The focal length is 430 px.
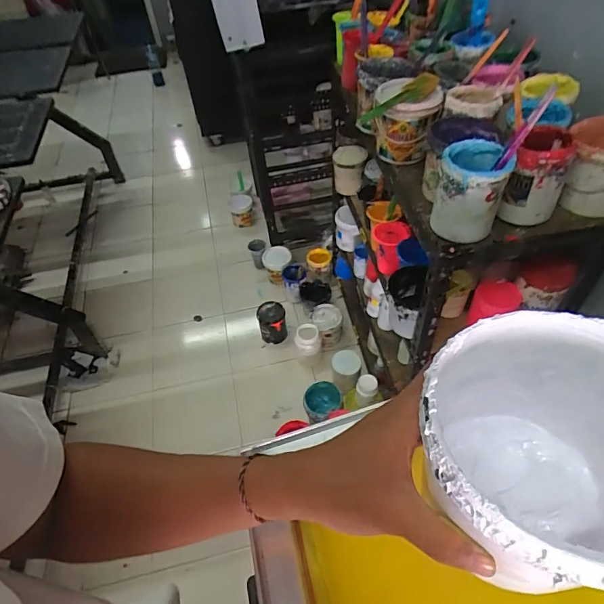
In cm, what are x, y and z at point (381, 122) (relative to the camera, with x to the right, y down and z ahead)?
(14.7, -33.2, 79.7)

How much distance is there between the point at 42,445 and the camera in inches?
12.26

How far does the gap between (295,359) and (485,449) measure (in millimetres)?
1325

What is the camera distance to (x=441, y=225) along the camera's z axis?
71.5cm

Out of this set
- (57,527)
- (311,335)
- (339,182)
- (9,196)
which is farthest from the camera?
(311,335)

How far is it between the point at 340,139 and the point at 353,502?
1167 mm

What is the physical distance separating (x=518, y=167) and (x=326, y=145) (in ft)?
4.774

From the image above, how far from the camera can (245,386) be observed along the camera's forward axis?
153.9cm

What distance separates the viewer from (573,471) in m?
0.282

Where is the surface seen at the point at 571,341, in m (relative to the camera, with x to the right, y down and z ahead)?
(0.153, 0.022, 0.244)

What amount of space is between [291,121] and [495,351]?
7.115 ft

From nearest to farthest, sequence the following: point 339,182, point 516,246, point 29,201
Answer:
point 516,246 < point 339,182 < point 29,201

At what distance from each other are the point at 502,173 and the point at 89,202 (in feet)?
7.239

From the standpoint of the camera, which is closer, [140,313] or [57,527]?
[57,527]

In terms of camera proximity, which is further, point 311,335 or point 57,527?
point 311,335

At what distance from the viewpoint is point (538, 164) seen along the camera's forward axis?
0.632 metres

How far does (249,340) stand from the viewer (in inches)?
66.13

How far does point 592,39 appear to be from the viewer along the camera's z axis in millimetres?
775

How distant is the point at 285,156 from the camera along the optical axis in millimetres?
2254

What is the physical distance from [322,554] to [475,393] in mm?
186

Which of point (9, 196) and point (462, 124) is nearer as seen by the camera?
point (462, 124)

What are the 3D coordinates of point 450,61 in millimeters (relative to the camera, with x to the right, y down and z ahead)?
(303, -490, 875)

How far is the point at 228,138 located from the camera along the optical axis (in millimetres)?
2742
